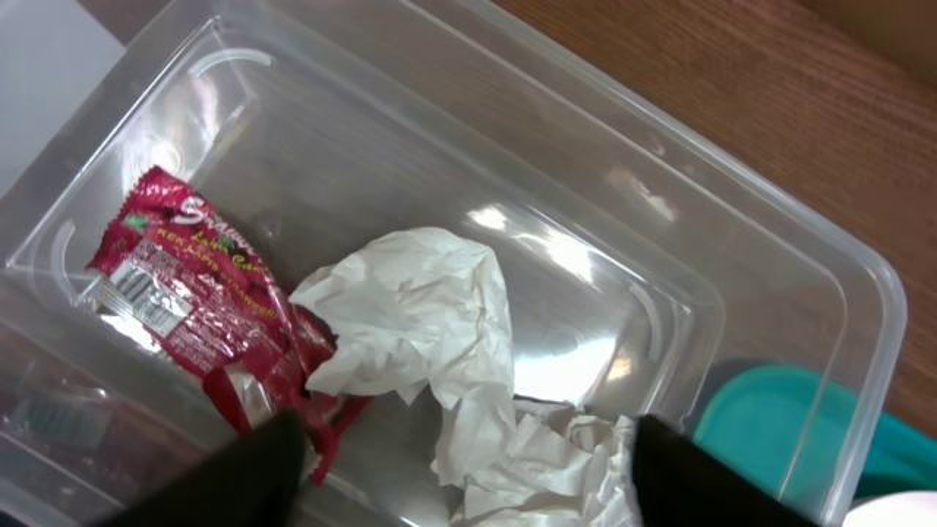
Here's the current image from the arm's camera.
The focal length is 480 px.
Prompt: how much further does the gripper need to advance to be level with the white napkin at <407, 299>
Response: About 100mm

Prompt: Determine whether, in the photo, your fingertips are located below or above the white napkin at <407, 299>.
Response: Below

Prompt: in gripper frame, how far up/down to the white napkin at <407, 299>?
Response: 27mm down

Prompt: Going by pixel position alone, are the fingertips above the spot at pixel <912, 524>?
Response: Yes

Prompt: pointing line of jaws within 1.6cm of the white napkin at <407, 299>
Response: No

